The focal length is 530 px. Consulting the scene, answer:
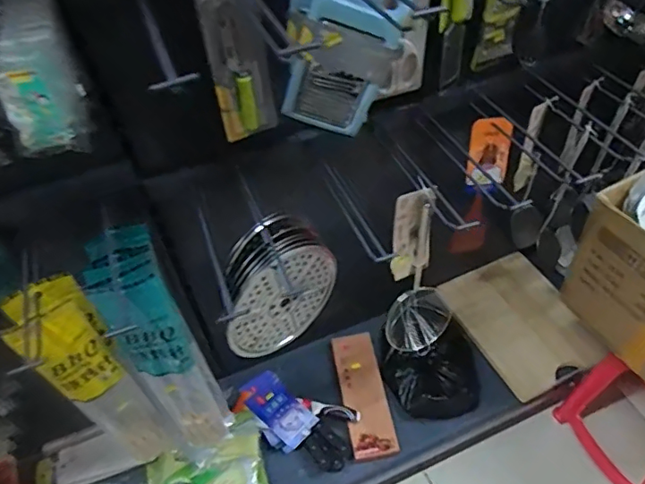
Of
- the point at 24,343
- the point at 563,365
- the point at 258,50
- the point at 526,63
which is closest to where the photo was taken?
the point at 24,343

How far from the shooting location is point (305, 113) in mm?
861

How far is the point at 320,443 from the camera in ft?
4.10

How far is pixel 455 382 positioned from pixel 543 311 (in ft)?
1.15

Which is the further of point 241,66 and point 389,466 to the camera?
point 389,466

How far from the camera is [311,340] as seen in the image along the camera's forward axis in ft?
4.79

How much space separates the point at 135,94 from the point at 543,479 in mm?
1268

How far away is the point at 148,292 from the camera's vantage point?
75.5 cm

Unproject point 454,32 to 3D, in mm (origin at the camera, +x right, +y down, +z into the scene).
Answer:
(233, -367, 927)

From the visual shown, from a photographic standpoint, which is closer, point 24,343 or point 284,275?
point 24,343

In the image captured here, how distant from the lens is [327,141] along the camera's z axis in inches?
39.25

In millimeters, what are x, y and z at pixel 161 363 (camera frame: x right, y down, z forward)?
(-251, 190, 844)

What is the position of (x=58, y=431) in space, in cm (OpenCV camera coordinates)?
(-62.3, 44.9, 128.7)

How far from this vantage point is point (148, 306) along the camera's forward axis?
76.4 centimetres

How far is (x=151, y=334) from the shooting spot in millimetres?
789

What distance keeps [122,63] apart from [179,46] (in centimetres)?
11.3

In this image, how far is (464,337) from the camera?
1385 millimetres

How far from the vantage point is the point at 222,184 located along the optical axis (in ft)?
3.37

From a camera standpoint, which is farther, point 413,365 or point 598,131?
point 413,365

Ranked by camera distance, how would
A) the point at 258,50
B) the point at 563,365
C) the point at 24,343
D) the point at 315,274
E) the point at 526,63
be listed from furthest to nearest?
the point at 563,365 → the point at 526,63 → the point at 315,274 → the point at 258,50 → the point at 24,343

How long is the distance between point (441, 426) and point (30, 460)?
3.169ft

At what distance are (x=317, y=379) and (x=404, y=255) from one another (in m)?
0.54

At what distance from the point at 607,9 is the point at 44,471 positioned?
1.55 meters
